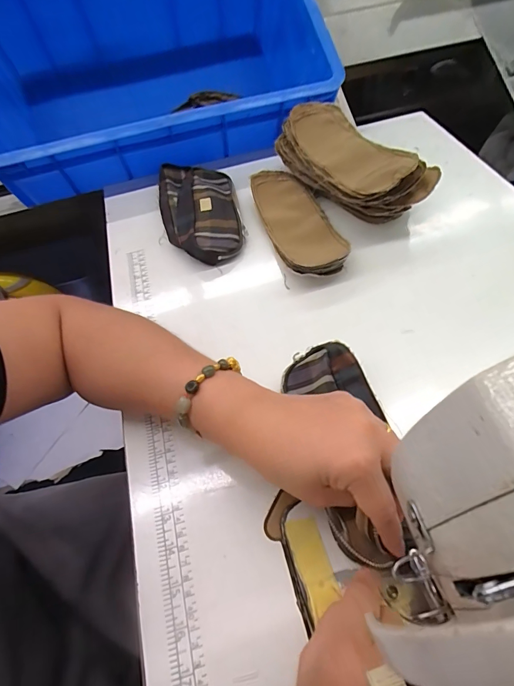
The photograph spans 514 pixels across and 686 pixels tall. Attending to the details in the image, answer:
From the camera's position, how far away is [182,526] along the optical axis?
11.08 inches

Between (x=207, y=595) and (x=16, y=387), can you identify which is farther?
(x=16, y=387)

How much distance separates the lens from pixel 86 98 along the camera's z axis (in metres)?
0.723

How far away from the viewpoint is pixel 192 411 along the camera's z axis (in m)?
0.268

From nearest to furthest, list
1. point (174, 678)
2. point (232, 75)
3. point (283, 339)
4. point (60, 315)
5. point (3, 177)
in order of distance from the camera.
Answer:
1. point (174, 678)
2. point (60, 315)
3. point (283, 339)
4. point (3, 177)
5. point (232, 75)

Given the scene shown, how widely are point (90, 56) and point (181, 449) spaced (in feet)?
2.485

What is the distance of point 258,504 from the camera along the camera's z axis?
288mm

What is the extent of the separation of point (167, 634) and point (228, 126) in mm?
607

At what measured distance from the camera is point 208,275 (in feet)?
1.448

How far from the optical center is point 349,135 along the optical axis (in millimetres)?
474

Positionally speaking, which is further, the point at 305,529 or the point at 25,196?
the point at 25,196

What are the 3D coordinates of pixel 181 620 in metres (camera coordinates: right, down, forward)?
(-0.052, 0.194, 0.247)

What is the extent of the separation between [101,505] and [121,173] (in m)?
0.469

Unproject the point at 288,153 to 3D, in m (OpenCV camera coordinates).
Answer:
(0.041, -0.250, 0.490)

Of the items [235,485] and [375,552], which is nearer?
[375,552]

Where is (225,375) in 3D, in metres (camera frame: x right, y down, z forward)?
(-0.025, 0.026, 0.285)

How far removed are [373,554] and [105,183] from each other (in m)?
0.595

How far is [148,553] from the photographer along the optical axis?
272mm

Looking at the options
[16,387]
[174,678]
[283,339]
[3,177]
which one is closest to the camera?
[174,678]

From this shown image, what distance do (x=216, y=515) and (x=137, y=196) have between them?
46.3 centimetres

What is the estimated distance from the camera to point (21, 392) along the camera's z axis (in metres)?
0.288

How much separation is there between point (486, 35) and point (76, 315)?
106.0cm

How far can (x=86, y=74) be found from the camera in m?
0.709
